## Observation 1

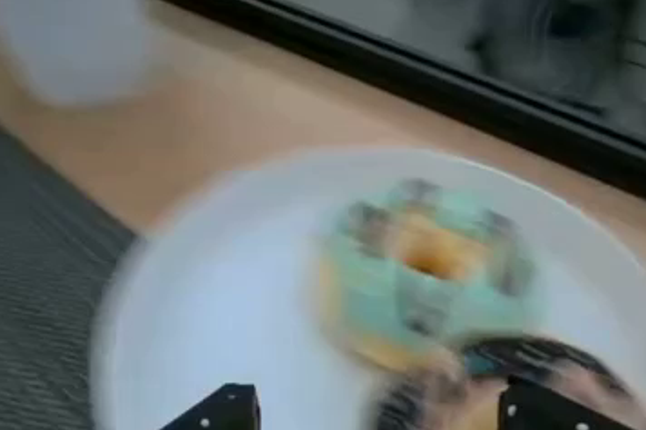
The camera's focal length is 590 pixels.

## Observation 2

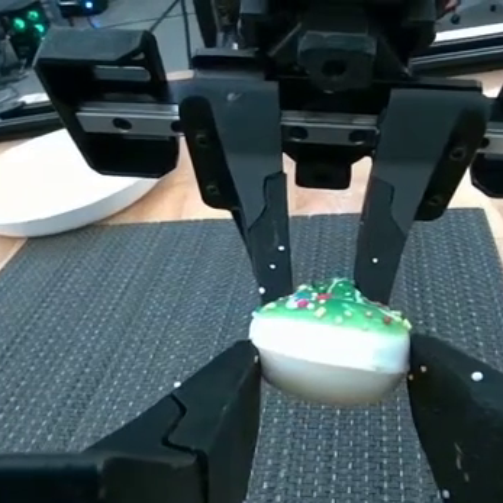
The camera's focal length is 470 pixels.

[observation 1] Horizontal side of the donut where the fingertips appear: left
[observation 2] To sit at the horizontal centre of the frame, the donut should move left.
